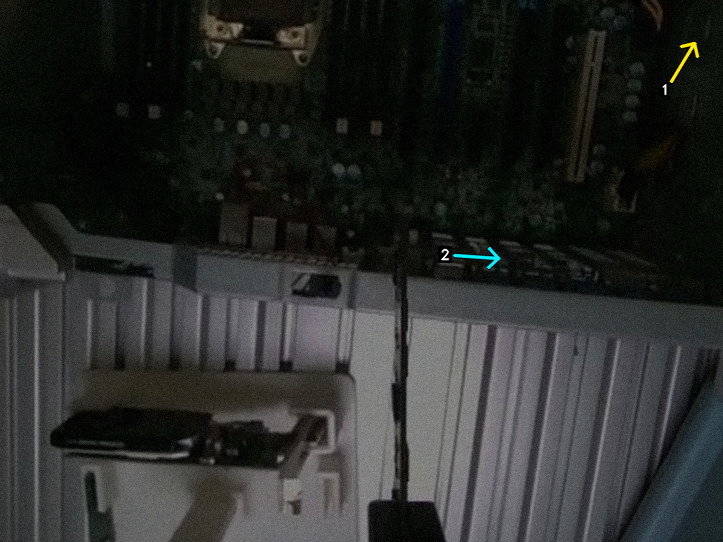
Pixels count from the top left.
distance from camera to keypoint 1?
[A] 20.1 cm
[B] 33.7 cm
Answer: [B] 33.7 cm
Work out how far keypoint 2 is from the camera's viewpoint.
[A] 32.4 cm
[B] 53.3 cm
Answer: [A] 32.4 cm
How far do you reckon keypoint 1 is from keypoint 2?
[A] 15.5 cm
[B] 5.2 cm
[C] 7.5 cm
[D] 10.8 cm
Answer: [A] 15.5 cm
